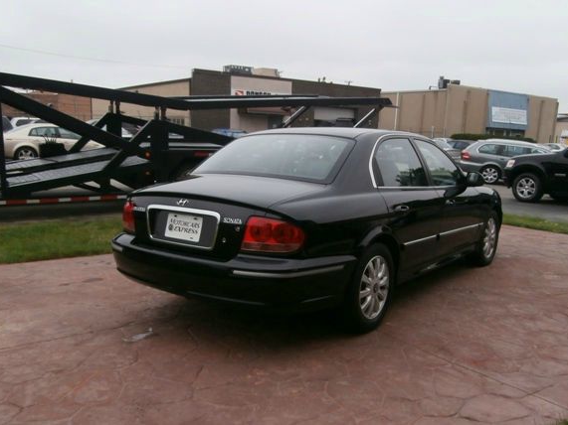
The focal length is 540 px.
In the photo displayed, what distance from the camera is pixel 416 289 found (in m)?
5.31

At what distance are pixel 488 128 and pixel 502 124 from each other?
191cm

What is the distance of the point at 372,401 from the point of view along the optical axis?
306cm

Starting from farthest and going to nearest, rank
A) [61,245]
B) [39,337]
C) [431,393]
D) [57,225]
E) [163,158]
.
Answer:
[163,158] → [57,225] → [61,245] → [39,337] → [431,393]

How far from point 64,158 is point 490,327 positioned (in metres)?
8.13

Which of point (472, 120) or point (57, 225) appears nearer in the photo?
point (57, 225)

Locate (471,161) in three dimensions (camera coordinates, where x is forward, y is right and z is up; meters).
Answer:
(17.84, 6.27, 1.72)

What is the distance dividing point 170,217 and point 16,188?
5.39 m

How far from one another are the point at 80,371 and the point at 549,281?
4.75 m

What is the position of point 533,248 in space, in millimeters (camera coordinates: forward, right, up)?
(7340, 3452, -502)

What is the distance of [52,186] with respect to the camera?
27.3ft

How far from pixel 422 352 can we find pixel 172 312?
1992 millimetres

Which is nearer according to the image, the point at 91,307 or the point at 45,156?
the point at 91,307

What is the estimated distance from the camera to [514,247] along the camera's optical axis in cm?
740

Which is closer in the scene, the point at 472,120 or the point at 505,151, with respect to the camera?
the point at 505,151

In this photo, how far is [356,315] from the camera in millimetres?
3842

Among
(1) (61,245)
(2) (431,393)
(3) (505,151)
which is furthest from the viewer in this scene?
(3) (505,151)

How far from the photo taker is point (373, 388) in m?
3.21

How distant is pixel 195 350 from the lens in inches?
145

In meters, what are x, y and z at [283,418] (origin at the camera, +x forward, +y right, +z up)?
(2.86, 0.00, -1.10)

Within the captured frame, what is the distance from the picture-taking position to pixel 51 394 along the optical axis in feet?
10.0

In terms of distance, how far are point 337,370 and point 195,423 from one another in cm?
102

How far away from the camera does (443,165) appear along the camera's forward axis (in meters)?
5.42
